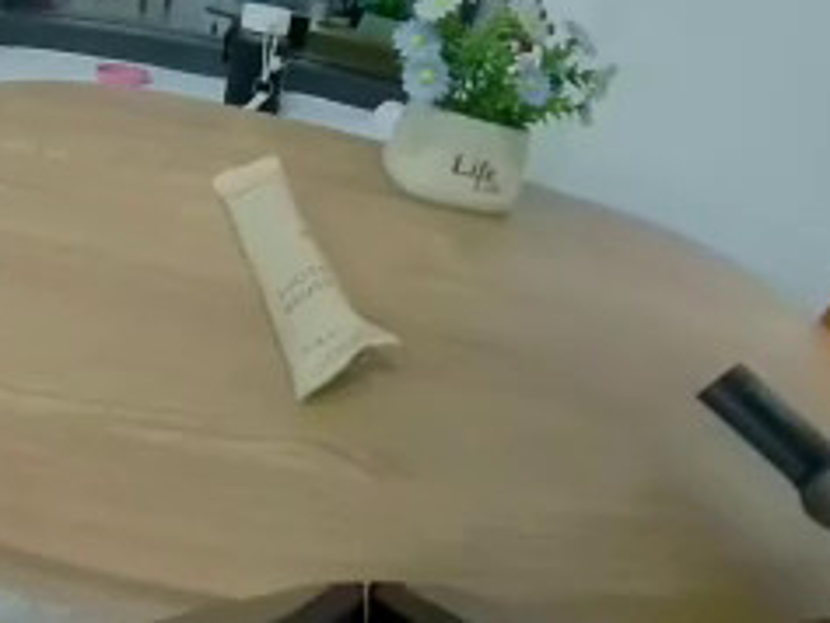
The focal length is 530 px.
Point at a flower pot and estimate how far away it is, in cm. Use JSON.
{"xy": [457, 162], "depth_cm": 41.6}
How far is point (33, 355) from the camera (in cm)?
19.7
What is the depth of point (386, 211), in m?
0.400
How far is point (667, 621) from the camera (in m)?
0.166
